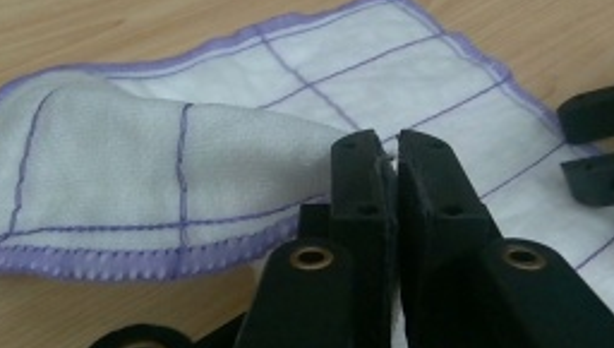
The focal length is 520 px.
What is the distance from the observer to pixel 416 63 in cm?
26.7

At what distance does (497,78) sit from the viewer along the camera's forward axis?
0.878 ft

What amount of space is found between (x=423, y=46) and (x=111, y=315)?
19.8 cm

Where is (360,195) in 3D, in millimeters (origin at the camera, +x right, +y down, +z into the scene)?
(9, 3, 85)

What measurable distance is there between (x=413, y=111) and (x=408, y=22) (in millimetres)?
68

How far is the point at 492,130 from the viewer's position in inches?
9.63

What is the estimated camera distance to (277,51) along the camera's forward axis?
26.0cm

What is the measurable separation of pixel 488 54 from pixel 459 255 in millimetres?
230

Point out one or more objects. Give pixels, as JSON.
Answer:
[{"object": "cloth", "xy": [130, 159]}]

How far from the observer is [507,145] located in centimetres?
24.0

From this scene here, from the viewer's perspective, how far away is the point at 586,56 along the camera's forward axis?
0.288m

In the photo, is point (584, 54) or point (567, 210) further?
point (584, 54)

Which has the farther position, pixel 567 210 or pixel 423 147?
pixel 567 210

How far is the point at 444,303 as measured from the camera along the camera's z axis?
79mm

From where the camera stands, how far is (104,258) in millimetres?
170

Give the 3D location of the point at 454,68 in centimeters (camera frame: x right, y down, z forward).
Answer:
(7.8, -5.6, 26.8)

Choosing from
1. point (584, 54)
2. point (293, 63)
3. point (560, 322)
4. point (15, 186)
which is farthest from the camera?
point (584, 54)

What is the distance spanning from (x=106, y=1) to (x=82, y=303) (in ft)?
0.533
